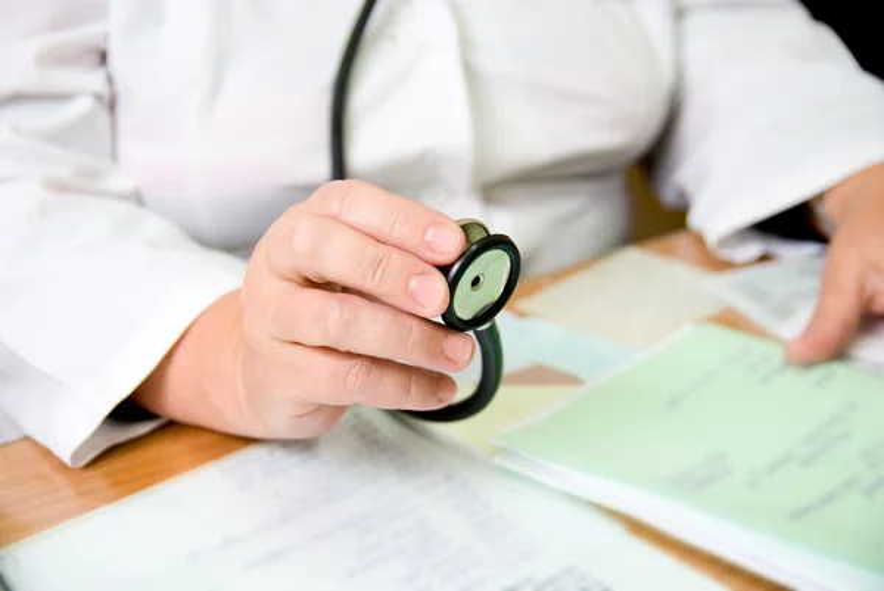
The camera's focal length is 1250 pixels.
the stethoscope chest piece est. width (cm): 4
